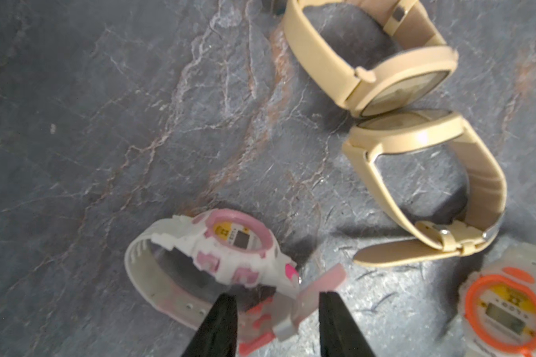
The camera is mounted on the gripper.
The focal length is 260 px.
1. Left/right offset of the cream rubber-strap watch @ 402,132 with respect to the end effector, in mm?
The left/right gap between the gripper fingers and the cream rubber-strap watch @ 402,132 measures 40 millimetres to the right.
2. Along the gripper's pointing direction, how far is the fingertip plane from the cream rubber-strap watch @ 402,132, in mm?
Moving straight along its axis, the tool tip reaches the level of the cream rubber-strap watch @ 402,132 after 15 millimetres.
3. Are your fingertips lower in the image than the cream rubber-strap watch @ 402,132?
Yes.
